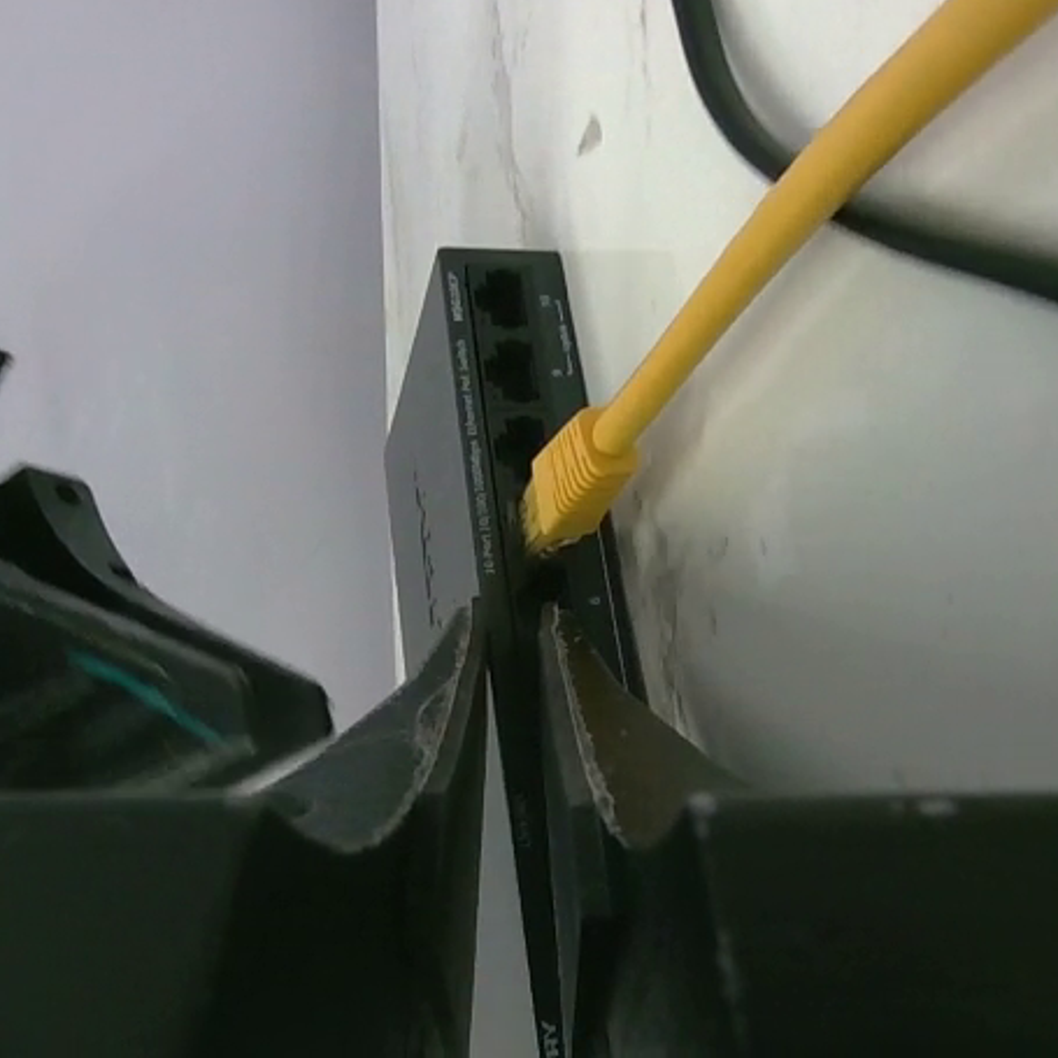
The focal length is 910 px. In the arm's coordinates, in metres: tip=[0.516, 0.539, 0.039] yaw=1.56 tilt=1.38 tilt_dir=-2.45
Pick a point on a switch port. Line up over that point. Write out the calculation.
Switch port: pixel (552, 552)
Going straight down, the gripper lands at: (522, 628)
Offset right in the image ≈ -0.003 m
Offset up in the image ≈ 0.012 m
Image right, in the arm's axes = (cos(yaw), sin(yaw)) = (cos(1.56), sin(1.56)) = (0.011, 1.000)
Image up, in the arm's axes = (-sin(yaw), cos(yaw)) = (-1.000, 0.011)
Move = offset right × image right + offset up × image up = -0.003 × (0.011, 1.000) + 0.012 × (-1.000, 0.011) = (-0.012, -0.003) m
New position = tip + move = (0.516, 0.539) + (-0.012, -0.003) = (0.504, 0.536) m
Distance to move = √((-0.012)² + (-0.003)²) = 0.012 m
Lined up already (within 0.02 m)? 0.012 < 0.02, so yes
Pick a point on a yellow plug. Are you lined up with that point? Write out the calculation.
Yellow plug: pixel (575, 484)
Going straight down, the gripper lands at: (522, 628)
Offset right in the image ≈ 0.015 m
Offset up in the image ≈ 0.023 m
Image right, in the arm's axes = (cos(yaw), sin(yaw)) = (cos(1.56), sin(1.56)) = (0.011, 1.000)
Image up, in the arm's axes = (-sin(yaw), cos(yaw)) = (-1.000, 0.011)
Move = offset right × image right + offset up × image up = 0.015 × (0.011, 1.000) + 0.023 × (-1.000, 0.011) = (-0.023, 0.015) m
New position = tip + move = (0.516, 0.539) + (-0.023, 0.015) = (0.493, 0.554) m
Distance to move = √((-0.023)² + 0.015²) = 0.027 m
Lined up (within 0.02 m)? 0.027 ≥ 0.02, so no
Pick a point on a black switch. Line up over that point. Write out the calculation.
Black switch: pixel (431, 489)
Going straight down, the gripper lands at: (522, 628)
Offset right in the image ≈ -0.046 m
Offset up in the image ≈ 0.023 m
Image right, in the arm's axes = (cos(yaw), sin(yaw)) = (cos(1.56), sin(1.56)) = (0.011, 1.000)
Image up, in the arm's axes = (-sin(yaw), cos(yaw)) = (-1.000, 0.011)
Move = offset right × image right + offset up × image up = -0.046 × (0.011, 1.000) + 0.023 × (-1.000, 0.011) = (-0.024, -0.046) m
New position = tip + move = (0.516, 0.539) + (-0.024, -0.046) = (0.492, 0.493) m
Distance to move = √((-0.024)² + (-0.046)²) = 0.052 m
Lined up already (within 0.02 m)? 0.052 ≥ 0.02, so no
